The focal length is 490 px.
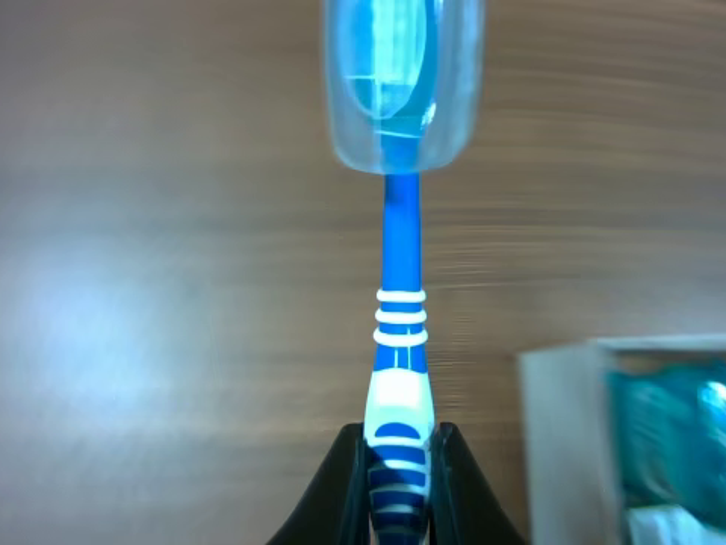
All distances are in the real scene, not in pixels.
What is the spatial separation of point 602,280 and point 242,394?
259mm

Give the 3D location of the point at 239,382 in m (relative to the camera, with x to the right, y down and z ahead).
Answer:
(-0.076, 0.068, 0.311)

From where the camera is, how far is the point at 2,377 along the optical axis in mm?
304

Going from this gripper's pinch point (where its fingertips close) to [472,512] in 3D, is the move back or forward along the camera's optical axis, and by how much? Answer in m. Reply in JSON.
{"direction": "back", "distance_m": 0.035}

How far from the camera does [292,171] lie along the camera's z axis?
1.127 ft

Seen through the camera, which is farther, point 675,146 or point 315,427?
point 675,146

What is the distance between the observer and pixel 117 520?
291 millimetres

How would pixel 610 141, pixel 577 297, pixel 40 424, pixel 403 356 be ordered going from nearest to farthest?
pixel 403 356 → pixel 40 424 → pixel 577 297 → pixel 610 141

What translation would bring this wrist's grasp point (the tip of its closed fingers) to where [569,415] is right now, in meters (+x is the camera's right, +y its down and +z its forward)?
(0.118, 0.053, 0.192)

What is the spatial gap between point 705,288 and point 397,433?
1.185ft

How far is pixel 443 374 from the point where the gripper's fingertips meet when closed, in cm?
23.2

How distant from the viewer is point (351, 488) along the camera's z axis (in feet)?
0.224

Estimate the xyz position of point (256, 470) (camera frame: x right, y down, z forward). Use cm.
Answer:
(-6.4, 11.9, 30.1)

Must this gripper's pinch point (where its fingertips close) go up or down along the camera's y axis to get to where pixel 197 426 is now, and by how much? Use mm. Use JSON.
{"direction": "down", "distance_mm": 59}

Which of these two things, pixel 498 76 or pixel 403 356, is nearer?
pixel 403 356

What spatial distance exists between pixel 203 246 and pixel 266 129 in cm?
9.3

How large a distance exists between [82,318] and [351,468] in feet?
0.963

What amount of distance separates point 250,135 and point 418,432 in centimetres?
29.9

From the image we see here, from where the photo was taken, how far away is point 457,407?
1.037 feet

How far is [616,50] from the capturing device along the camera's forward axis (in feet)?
1.266

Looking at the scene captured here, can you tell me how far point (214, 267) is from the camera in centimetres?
32.6

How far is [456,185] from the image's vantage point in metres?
0.350

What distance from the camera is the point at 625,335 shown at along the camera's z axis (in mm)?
335

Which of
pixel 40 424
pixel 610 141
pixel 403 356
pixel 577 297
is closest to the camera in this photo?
pixel 403 356

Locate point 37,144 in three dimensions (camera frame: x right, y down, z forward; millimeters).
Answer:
(-211, -83, 336)

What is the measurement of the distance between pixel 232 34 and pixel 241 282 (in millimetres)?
183
